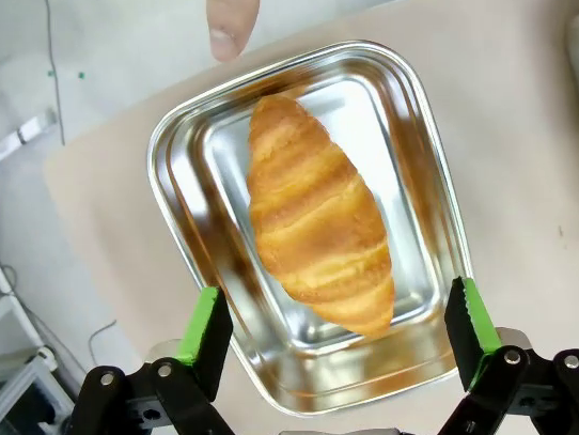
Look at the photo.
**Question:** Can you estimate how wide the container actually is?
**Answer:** 0.130 metres

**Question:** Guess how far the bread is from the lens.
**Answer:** 0.181 metres

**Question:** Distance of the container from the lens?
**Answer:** 0.188 metres

